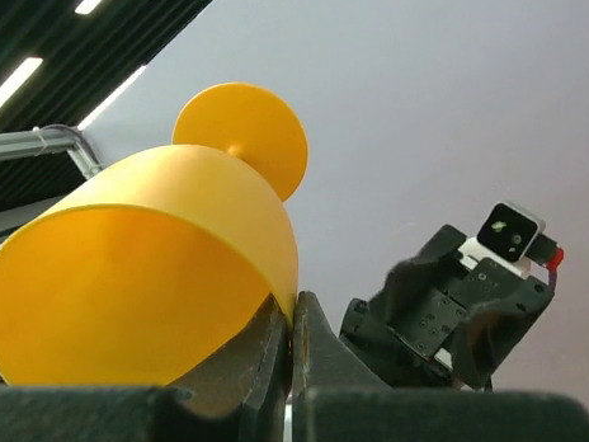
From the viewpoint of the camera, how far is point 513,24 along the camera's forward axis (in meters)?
0.652

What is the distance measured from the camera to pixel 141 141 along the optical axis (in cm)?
88.1

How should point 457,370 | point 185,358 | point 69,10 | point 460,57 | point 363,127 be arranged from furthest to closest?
point 69,10, point 363,127, point 460,57, point 457,370, point 185,358

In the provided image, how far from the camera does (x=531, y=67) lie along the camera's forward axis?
2.160 feet

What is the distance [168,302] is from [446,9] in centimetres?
64.3

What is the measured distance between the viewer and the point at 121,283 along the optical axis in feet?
0.552

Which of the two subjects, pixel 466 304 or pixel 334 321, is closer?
pixel 466 304

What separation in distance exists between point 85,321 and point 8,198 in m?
4.792

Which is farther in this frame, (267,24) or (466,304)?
(267,24)

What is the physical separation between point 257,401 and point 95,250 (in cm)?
11.4

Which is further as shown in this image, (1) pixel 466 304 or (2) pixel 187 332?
(1) pixel 466 304

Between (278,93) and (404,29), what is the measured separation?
21.0 cm

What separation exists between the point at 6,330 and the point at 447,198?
679 millimetres

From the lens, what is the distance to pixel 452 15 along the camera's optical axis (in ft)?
2.208

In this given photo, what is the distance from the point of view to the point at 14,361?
0.137m

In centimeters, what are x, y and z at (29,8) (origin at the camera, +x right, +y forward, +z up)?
(-124.7, 239.5, 100.2)

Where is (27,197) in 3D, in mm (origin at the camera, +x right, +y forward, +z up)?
(-2395, 4511, 208)

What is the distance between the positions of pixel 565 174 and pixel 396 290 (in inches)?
19.05

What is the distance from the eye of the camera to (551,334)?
0.735m

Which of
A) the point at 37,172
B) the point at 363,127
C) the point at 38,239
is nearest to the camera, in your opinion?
the point at 38,239

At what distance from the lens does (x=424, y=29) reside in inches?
27.12

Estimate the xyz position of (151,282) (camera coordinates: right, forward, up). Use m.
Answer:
(-0.050, 0.174, -0.022)

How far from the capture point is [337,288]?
0.831 metres
